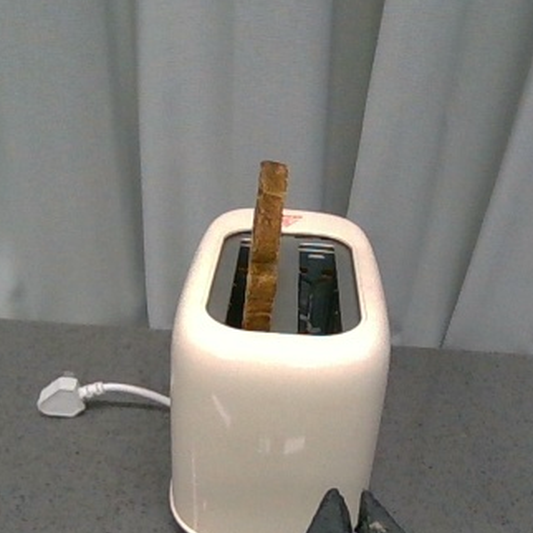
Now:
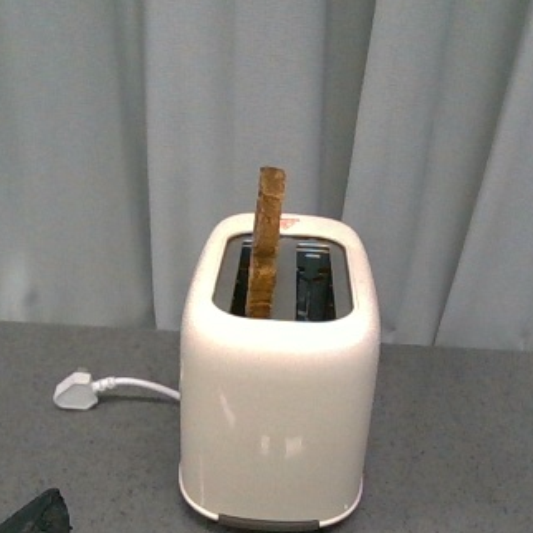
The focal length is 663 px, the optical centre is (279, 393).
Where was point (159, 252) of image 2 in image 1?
[152, 247]
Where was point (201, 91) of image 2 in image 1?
[197, 76]
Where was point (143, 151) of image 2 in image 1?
[135, 139]
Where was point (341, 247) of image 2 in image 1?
[347, 248]
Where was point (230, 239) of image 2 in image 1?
[227, 237]
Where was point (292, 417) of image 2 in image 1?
[292, 439]
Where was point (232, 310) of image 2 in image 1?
[228, 318]
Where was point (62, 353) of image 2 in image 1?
[48, 353]
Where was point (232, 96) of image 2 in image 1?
[231, 81]
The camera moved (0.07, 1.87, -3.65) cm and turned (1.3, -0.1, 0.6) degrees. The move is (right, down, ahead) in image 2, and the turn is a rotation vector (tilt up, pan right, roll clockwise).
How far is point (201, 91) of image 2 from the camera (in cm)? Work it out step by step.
Same point in image 1: (197, 76)
Lens distortion: small
Corrected for the turn = (197, 76) rotated by (-1.3, 0.1, -0.6) degrees = (196, 95)
Shift in x = 196 - 201 = -5 px, too small to triangulate
Estimated depth ≈ 59.0 cm
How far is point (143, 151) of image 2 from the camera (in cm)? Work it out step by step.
Same point in image 1: (135, 139)
Lens distortion: small
Corrected for the turn = (135, 139) rotated by (-1.3, 0.1, -0.6) degrees = (135, 158)
Shift in x = 135 - 143 = -8 px, too small to triangulate
Estimated depth ≈ 63.7 cm
